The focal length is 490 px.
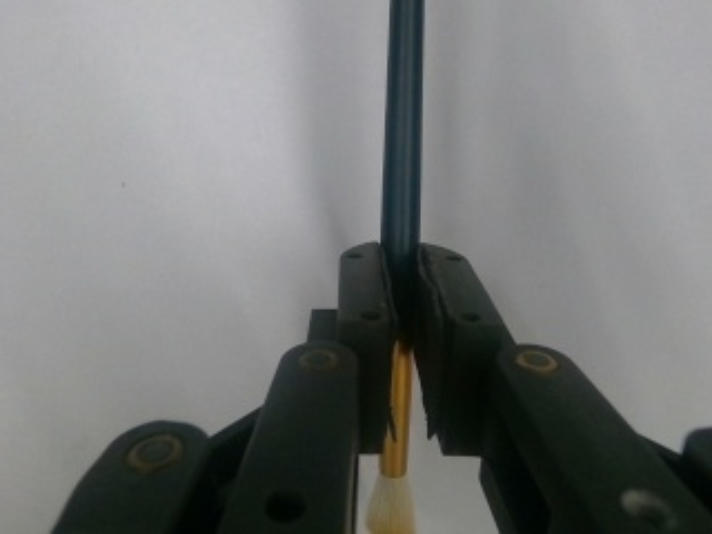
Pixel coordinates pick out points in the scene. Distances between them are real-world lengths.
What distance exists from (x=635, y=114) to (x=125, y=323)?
155 mm

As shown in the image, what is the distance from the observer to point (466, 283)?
0.087 m

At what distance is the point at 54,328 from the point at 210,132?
2.75 inches

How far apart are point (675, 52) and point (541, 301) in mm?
78

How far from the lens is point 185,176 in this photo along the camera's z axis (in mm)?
131

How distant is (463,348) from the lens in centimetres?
7.4

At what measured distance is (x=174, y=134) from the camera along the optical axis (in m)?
0.130

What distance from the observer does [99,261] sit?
0.133 m

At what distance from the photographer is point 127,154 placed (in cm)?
13.0

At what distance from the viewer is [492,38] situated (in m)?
0.131

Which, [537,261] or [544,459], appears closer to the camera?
[544,459]

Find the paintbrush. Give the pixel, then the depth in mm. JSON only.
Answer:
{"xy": [401, 123], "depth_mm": 84}

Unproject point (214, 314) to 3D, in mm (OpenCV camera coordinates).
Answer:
(-40, 13, 136)

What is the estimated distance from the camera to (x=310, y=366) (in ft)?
0.226

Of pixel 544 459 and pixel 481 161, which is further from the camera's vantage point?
pixel 481 161

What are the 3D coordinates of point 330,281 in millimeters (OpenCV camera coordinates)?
(-7, 4, 136)

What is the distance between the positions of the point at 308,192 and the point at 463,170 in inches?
1.72
